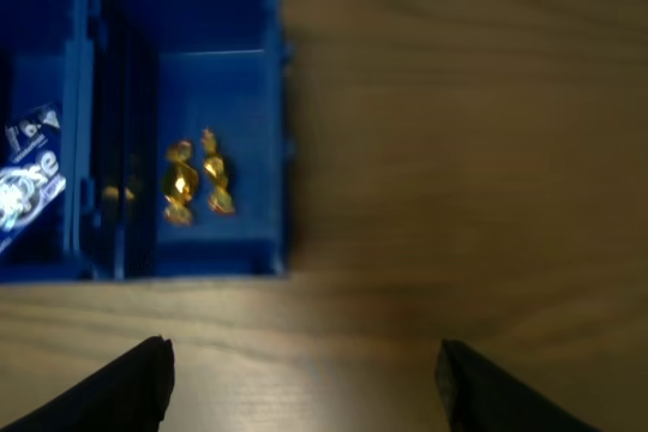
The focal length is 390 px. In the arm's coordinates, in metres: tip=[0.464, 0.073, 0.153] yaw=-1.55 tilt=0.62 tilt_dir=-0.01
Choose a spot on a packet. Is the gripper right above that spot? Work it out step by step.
Packet: pixel (12, 187)
Spot straight below the gripper: (306, 294)
Offset right in the picture ≈ -0.166 m
Offset up in the picture ≈ 0.058 m
Picture right, in the arm's axes = (cos(yaw), sin(yaw)) = (cos(-1.55), sin(-1.55)) = (0.021, -1.000)
Picture up, in the arm's axes = (-sin(yaw), cos(yaw)) = (1.000, 0.021)
Move = offset right × picture right + offset up × picture up = -0.166 × (0.021, -1.000) + 0.058 × (1.000, 0.021) = (0.055, 0.167) m
Goal = tip + move = (0.464, 0.073) + (0.055, 0.167) = (0.519, 0.240) m
Length of the move = √(0.055² + 0.167²) = 0.176 m
Lined up (within 0.02 m)? 0.176 ≥ 0.02, so no
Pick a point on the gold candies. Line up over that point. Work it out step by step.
Gold candies: pixel (195, 178)
Spot straight below the gripper: (306, 294)
Offset right in the picture ≈ -0.077 m
Offset up in the picture ≈ 0.077 m
Picture right, in the arm's axes = (cos(yaw), sin(yaw)) = (cos(-1.55), sin(-1.55)) = (0.021, -1.000)
Picture up, in the arm's axes = (-sin(yaw), cos(yaw)) = (1.000, 0.021)
Move = offset right × picture right + offset up × picture up = -0.077 × (0.021, -1.000) + 0.077 × (1.000, 0.021) = (0.075, 0.079) m
Goal = tip + move = (0.464, 0.073) + (0.075, 0.079) = (0.539, 0.152) m
Length of the move = √(0.075² + 0.079²) = 0.109 m
Lined up before the move (within 0.02 m)? 0.109 ≥ 0.02, so no
